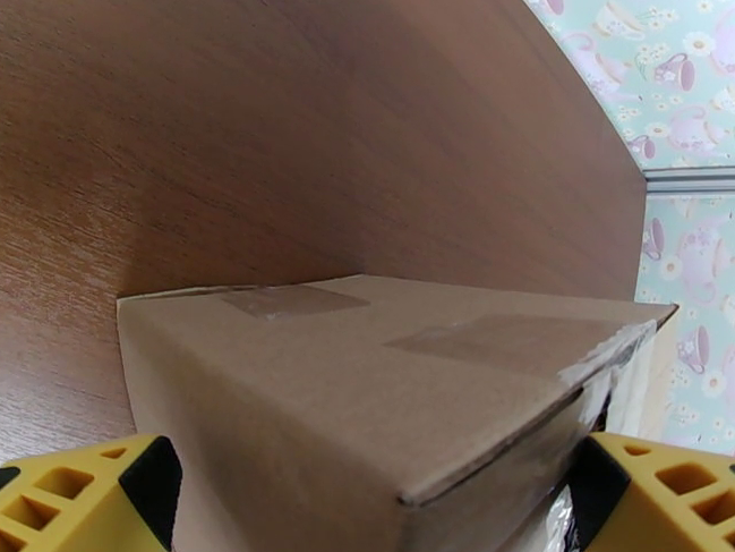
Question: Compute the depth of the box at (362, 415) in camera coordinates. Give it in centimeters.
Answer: It's 7.1 centimeters away.

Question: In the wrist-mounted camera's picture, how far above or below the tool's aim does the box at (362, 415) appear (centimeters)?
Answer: The box at (362, 415) is 2.5 centimeters up.

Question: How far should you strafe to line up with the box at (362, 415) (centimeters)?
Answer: It comes to 0.5 centimeters left.

